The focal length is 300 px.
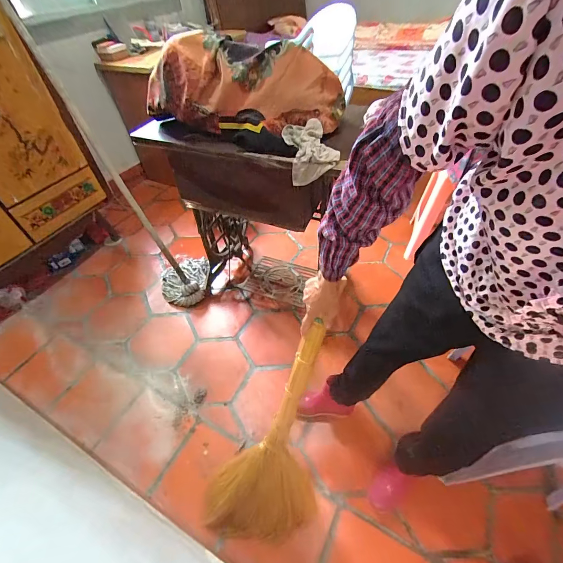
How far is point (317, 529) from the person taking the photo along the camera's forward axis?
0.872m

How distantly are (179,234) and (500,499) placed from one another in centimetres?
166.2

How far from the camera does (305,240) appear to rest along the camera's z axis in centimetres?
156.0

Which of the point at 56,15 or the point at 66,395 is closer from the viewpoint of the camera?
the point at 66,395

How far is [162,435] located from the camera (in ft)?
3.300

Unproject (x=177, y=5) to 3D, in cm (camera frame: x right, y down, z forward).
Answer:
(-60.5, -161.1, 177.0)

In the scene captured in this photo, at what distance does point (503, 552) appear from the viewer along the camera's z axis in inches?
30.70

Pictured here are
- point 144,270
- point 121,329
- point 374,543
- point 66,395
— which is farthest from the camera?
point 144,270

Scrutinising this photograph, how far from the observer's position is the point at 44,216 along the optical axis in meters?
1.250

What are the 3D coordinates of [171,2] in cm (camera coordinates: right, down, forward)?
(-63.5, -161.2, 175.1)

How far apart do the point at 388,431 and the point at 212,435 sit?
57.4 centimetres

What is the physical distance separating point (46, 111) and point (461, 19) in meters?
1.452

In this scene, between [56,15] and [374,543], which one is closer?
[374,543]

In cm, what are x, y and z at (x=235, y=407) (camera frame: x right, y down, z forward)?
(-16.1, 44.0, 106.2)

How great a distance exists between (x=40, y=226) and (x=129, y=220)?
567 millimetres

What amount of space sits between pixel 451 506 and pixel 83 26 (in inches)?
93.32

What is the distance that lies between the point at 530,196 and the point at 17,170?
151.6 cm

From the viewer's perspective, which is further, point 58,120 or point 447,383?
point 58,120

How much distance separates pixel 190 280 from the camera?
4.401ft

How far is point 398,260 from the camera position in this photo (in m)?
1.481

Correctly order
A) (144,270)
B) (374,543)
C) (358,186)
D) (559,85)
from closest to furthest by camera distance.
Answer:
(559,85) → (358,186) → (374,543) → (144,270)

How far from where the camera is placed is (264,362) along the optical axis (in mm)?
1166

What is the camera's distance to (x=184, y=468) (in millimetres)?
942
